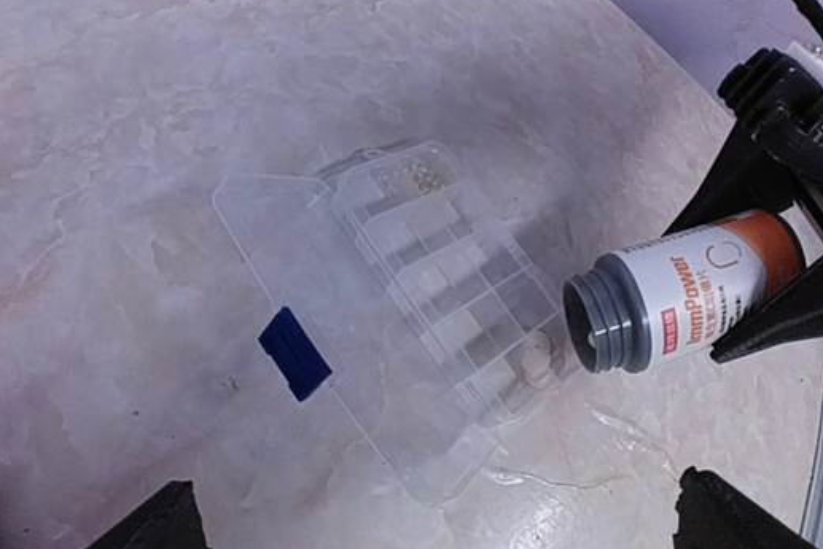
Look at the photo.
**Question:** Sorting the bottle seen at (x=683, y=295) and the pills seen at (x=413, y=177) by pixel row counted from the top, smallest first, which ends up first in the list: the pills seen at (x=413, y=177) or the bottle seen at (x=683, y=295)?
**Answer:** the pills

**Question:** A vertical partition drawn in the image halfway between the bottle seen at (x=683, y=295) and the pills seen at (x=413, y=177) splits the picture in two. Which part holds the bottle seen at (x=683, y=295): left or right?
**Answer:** right

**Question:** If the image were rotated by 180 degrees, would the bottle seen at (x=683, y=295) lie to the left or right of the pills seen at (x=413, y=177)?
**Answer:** left

